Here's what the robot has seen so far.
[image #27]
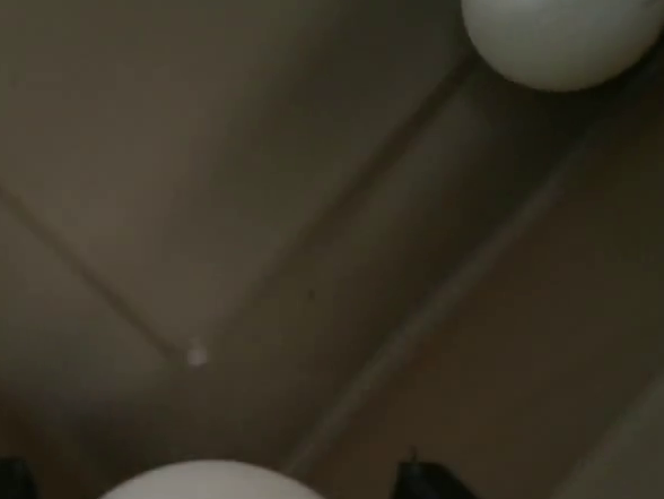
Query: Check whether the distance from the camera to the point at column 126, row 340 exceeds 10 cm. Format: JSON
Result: {"estimate": true}
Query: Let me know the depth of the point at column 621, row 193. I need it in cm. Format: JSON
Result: {"estimate_cm": 21}
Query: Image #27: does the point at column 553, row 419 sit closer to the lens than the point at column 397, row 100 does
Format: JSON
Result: {"estimate": true}
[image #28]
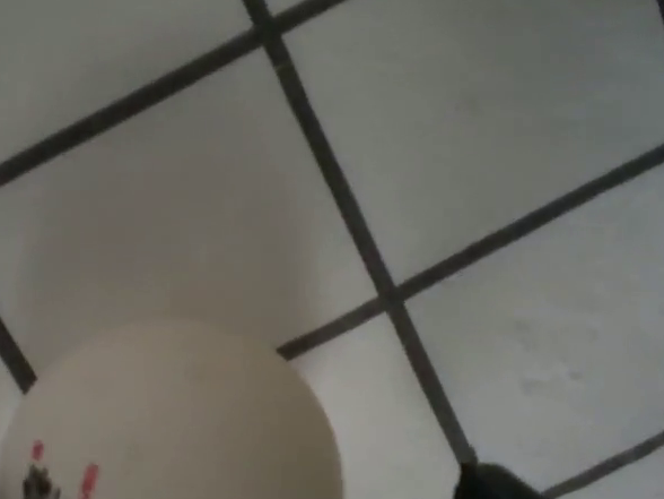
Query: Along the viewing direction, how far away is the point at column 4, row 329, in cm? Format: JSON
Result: {"estimate_cm": 13}
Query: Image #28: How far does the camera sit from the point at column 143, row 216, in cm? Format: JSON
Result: {"estimate_cm": 13}
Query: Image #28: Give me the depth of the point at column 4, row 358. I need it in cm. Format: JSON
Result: {"estimate_cm": 13}
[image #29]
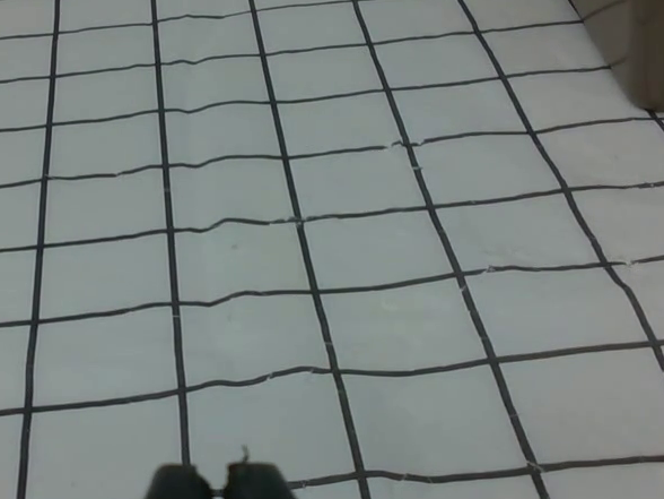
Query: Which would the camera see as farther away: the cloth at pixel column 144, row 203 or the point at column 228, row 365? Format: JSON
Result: {"estimate": "cloth at pixel column 144, row 203"}
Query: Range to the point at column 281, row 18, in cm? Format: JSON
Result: {"estimate_cm": 48}
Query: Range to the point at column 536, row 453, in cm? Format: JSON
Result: {"estimate_cm": 29}
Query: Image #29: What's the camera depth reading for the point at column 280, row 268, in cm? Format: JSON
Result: {"estimate_cm": 35}
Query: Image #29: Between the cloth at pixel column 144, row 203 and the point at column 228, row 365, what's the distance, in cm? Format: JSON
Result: {"estimate_cm": 9}
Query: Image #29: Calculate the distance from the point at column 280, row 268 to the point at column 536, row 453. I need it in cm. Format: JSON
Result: {"estimate_cm": 10}
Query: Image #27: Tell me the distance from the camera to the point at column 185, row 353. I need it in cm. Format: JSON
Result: {"estimate_cm": 23}
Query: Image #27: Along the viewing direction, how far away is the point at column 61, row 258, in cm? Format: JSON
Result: {"estimate_cm": 23}
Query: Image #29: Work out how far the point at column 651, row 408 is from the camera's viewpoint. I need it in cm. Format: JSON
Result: {"estimate_cm": 30}
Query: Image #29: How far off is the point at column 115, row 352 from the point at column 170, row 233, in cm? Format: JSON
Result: {"estimate_cm": 6}
